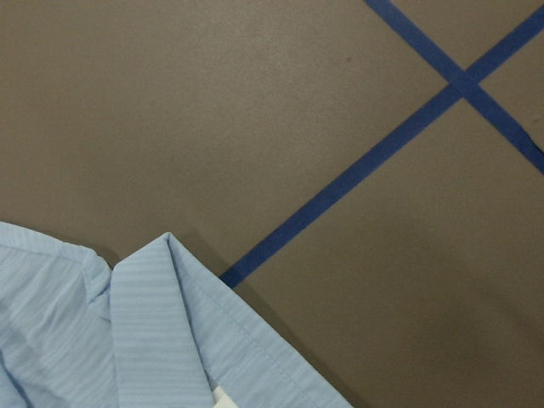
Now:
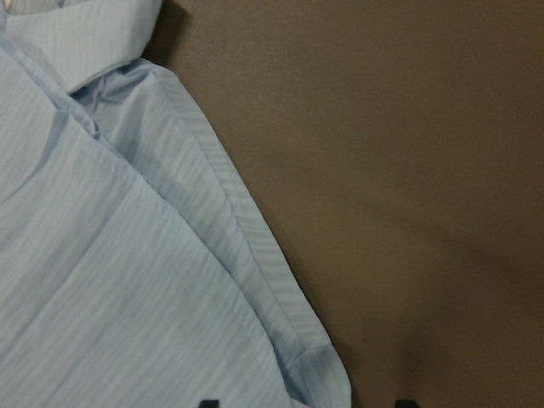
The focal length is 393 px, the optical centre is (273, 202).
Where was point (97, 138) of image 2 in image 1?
out of view
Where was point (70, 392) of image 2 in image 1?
out of view
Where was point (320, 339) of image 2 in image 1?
out of view
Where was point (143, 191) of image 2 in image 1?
out of view
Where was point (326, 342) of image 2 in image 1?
out of view
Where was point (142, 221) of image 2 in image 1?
out of view
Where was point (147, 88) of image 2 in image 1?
out of view
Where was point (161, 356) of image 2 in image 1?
out of view
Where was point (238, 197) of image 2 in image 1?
out of view
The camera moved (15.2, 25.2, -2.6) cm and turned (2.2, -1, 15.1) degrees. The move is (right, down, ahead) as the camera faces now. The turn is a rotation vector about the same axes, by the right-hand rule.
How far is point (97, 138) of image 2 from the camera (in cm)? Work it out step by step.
In image 1: out of view, so can't triangulate
Depth by eye ≈ 19.4 cm
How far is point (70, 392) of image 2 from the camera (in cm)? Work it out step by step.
In image 1: out of view, so can't triangulate
Depth by eye ≈ 18.2 cm
